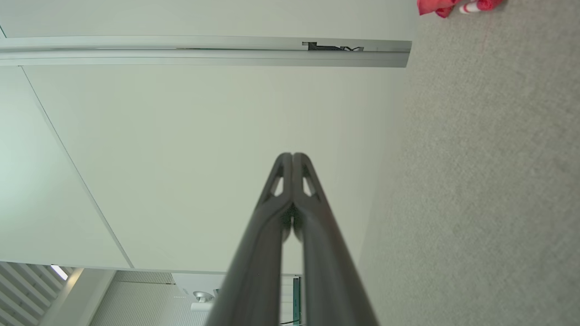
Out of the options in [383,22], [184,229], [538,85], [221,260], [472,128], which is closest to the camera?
[538,85]

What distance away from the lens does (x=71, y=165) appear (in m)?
0.878

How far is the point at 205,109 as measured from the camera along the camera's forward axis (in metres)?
0.734

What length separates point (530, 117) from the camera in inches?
5.98

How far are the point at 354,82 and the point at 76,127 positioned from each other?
0.802m

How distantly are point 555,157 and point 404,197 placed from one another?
0.686 feet

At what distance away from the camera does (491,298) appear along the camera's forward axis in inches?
7.43

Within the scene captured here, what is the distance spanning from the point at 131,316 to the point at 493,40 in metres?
3.120

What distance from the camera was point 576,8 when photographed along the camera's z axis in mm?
120

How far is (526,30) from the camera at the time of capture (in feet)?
0.498

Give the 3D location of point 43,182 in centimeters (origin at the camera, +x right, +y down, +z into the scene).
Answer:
(-85.0, 6.9, 93.1)

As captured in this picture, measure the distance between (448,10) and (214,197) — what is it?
86.7cm

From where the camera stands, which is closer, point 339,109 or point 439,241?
point 439,241

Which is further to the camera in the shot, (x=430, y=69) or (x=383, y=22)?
(x=383, y=22)

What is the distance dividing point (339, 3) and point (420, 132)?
1.352 ft

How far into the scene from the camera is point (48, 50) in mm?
653

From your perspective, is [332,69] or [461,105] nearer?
[461,105]

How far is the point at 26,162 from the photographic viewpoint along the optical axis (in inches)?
34.47

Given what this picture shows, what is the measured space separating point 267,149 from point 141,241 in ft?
2.377

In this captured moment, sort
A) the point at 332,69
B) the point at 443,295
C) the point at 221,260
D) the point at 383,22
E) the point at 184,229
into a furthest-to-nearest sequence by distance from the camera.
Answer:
the point at 221,260 → the point at 184,229 → the point at 332,69 → the point at 383,22 → the point at 443,295

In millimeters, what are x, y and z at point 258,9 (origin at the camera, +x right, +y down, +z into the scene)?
(-69, -339, 575)

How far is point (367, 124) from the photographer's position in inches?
29.34

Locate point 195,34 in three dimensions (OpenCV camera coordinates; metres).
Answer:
(-0.222, -0.301, 0.615)
